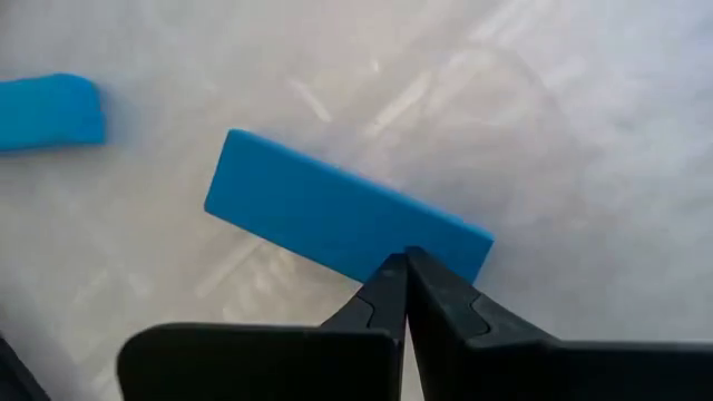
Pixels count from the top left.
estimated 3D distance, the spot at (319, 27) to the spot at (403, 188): 6.1 cm
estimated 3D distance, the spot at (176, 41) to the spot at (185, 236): 7.2 cm
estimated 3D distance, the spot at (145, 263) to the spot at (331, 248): 8.2 cm
